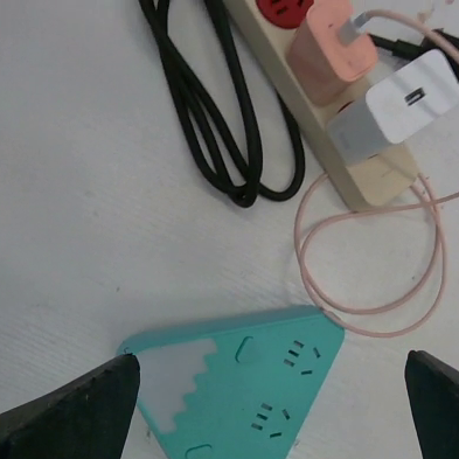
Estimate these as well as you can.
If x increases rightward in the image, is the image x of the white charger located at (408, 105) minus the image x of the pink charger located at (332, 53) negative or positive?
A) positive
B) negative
A) positive
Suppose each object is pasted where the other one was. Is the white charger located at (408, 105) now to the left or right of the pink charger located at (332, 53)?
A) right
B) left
B) left
